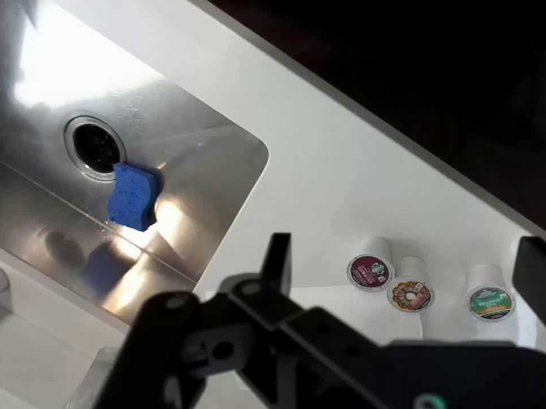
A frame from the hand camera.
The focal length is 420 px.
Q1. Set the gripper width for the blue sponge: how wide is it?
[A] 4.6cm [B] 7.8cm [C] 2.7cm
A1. B

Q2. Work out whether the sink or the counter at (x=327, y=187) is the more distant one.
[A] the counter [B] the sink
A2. B

